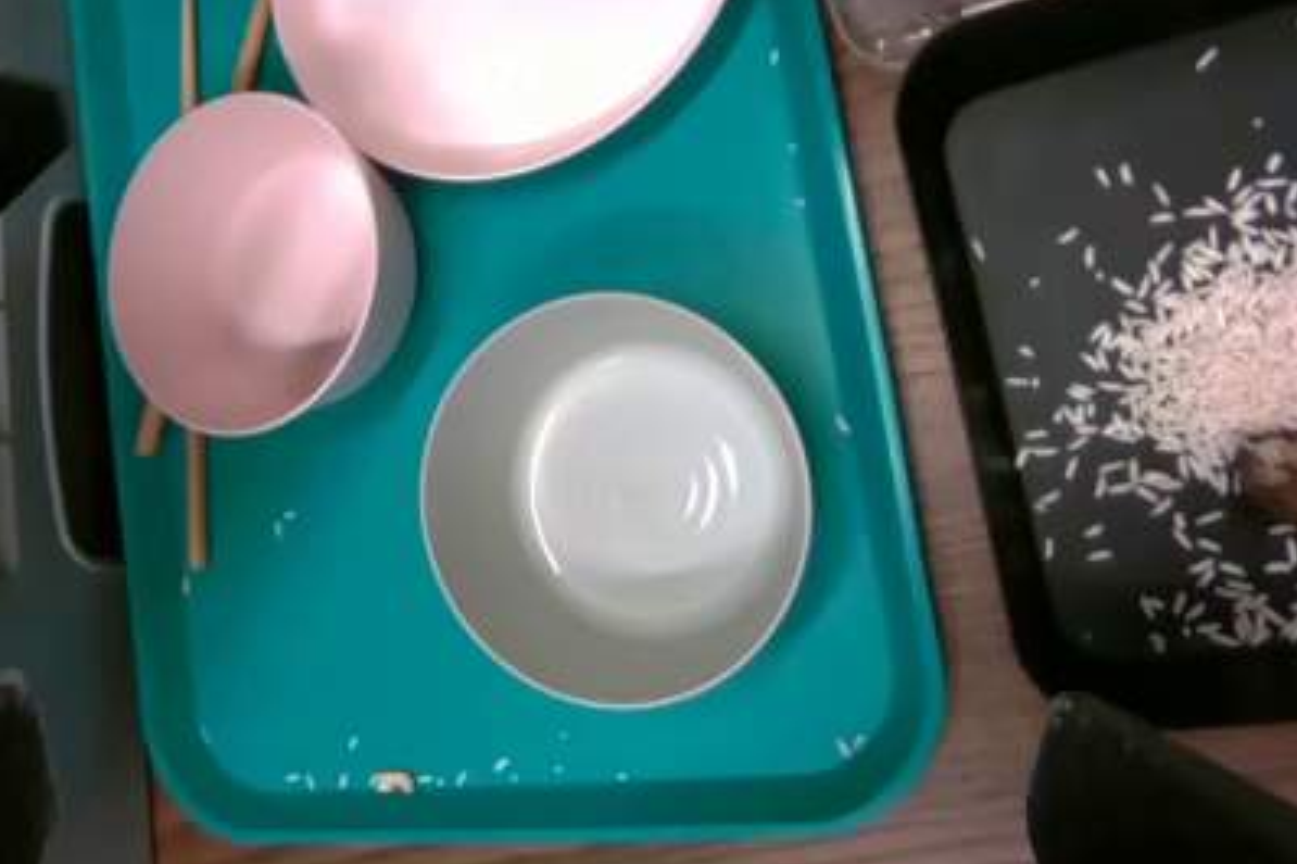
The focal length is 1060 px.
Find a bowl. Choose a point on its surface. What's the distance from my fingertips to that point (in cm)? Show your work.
Where the fingertips would meet: pixel (532, 749), depth: about 9.5 cm
Bowl: pixel (614, 467), depth: about 34.9 cm
Ahead = object depth - fingertip depth = 34.9 - 9.5 = 25.4 cm
Right of the fingertips: about 2.6 cm
Down from the fingertips: about 0.0 cm
Distance = sqrt(ahead^2 + right^2 + down^2) = sqrt(25.4^2 + 2.6^2 + 0.0^2) = 25.5 cm
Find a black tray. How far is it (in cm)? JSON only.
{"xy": [1054, 76], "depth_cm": 30.2}
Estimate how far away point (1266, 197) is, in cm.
27.9
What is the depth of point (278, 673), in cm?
40.7
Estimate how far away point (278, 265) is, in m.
0.403
